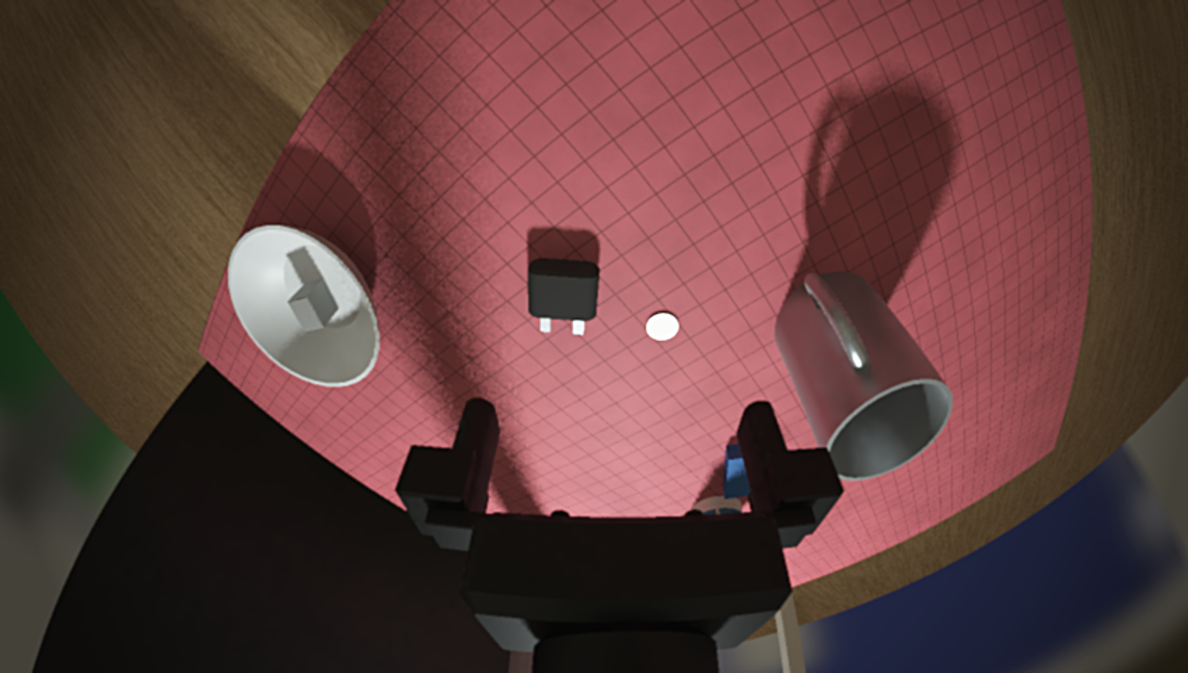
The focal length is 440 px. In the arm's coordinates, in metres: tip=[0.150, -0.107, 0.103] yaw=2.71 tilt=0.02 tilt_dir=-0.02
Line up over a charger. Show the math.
Charger: at (562, 290)
Going straight down, the gripper lands at: (618, 249)
Offset right in the picture ≈ -0.032 m
Offset up in the picture ≈ -0.018 m
Picture right, in the arm's axes = (cos(yaw), sin(yaw)) = (cos(2.71), sin(2.71)) = (-0.908, 0.418)
Picture up, in the arm's axes = (-sin(yaw), cos(yaw)) = (-0.418, -0.908)
Move = offset right × picture right + offset up × picture up = -0.032 × (-0.908, 0.418) + (-0.018) × (-0.418, -0.908) = (0.037, 0.003) m
Goal = tip + move = (0.150, -0.107) + (0.037, 0.003) = (0.187, -0.104) m
Distance to move = √(0.037² + 0.003²) = 0.037 m
Lined up before moving (within 0.02 m)? 0.037 ≥ 0.02, so no
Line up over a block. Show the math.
Block: at (313, 304)
Going straight down, the gripper lands at: (618, 249)
Offset right in the picture ≈ -0.212 m
Offset up in the picture ≈ -0.025 m
Picture right, in the arm's axes = (cos(yaw), sin(yaw)) = (cos(2.71), sin(2.71)) = (-0.908, 0.418)
Picture up, in the arm's axes = (-sin(yaw), cos(yaw)) = (-0.418, -0.908)
Move = offset right × picture right + offset up × picture up = -0.212 × (-0.908, 0.418) + (-0.025) × (-0.418, -0.908) = (0.203, -0.066) m
Goal = tip + move = (0.150, -0.107) + (0.203, -0.066) = (0.353, -0.173) m
Distance to move = √(0.203² + (-0.066)²) = 0.213 m
Lined up before moving (within 0.02 m)? 0.213 ≥ 0.02, so no
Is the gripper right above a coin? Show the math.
Coin: at (661, 325)
Going straight down, the gripper lands at: (618, 249)
Offset right in the picture ≈ 0.032 m
Offset up in the picture ≈ -0.056 m
Picture right, in the arm's axes = (cos(yaw), sin(yaw)) = (cos(2.71), sin(2.71)) = (-0.908, 0.418)
Picture up, in the arm's axes = (-sin(yaw), cos(yaw)) = (-0.418, -0.908)
Move = offset right × picture right + offset up × picture up = 0.032 × (-0.908, 0.418) + (-0.056) × (-0.418, -0.908) = (-0.006, 0.064) m
Goal = tip + move = (0.150, -0.107) + (-0.006, 0.064) = (0.144, -0.043) m
Distance to move = √((-0.006)² + 0.064²) = 0.064 m
Lined up (within 0.02 m)? 0.064 ≥ 0.02, so no
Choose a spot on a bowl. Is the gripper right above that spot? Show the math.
Bowl: at (273, 324)
Going straight down, the gripper lands at: (618, 249)
Offset right in the picture ≈ -0.271 m
Offset up in the picture ≈ -0.048 m
Picture right, in the arm's axes = (cos(yaw), sin(yaw)) = (cos(2.71), sin(2.71)) = (-0.908, 0.418)
Picture up, in the arm's axes = (-sin(yaw), cos(yaw)) = (-0.418, -0.908)
Move = offset right × picture right + offset up × picture up = -0.271 × (-0.908, 0.418) + (-0.048) × (-0.418, -0.908) = (0.266, -0.070) m
Goal = tip + move = (0.150, -0.107) + (0.266, -0.070) = (0.416, -0.177) m
Distance to move = √(0.266² + (-0.070)²) = 0.275 m
Lined up (within 0.02 m)? 0.275 ≥ 0.02, so no
